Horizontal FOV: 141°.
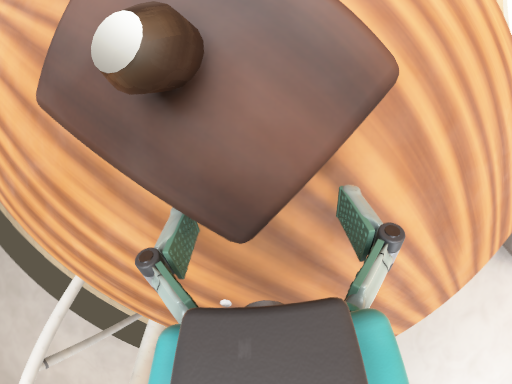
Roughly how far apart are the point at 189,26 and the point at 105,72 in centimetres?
2.3

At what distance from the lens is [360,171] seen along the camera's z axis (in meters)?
0.149

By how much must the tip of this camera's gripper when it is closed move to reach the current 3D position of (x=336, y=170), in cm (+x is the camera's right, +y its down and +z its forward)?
(5.4, -2.8, 1.3)

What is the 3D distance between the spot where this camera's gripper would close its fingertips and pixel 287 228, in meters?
0.049

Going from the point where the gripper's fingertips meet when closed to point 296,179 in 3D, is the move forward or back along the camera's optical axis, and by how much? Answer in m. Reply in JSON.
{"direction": "back", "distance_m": 0.066}

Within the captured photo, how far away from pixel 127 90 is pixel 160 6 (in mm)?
21

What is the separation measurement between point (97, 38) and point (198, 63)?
2.9 centimetres

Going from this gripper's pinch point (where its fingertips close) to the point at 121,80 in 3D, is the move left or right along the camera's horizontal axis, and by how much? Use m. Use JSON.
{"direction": "left", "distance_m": 0.034}

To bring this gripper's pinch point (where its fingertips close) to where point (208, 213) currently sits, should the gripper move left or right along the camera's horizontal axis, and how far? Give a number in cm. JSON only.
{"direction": "left", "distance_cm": 2.4}

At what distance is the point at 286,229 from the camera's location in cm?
17.6

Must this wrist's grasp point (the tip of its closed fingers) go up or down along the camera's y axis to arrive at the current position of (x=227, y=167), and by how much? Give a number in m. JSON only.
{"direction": "up", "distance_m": 0.019}

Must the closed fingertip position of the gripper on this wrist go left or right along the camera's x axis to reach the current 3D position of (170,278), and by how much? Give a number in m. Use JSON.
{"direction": "left", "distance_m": 0.044}

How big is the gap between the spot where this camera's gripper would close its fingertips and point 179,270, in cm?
6.6

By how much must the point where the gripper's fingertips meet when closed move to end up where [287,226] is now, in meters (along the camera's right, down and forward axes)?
(0.020, 0.018, 0.038)

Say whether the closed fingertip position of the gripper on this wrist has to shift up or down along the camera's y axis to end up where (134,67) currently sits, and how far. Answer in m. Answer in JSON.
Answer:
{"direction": "up", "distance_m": 0.035}

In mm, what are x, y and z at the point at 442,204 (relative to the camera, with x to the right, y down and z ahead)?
(206, 14, 165)

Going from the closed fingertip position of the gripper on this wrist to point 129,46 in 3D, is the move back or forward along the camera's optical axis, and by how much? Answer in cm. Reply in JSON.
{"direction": "back", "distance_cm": 10.9}

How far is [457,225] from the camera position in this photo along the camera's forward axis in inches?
7.14

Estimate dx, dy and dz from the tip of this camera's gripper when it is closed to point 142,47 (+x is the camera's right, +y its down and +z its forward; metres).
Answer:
(-0.027, -0.038, -0.108)

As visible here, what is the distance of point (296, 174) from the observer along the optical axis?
0.225 ft
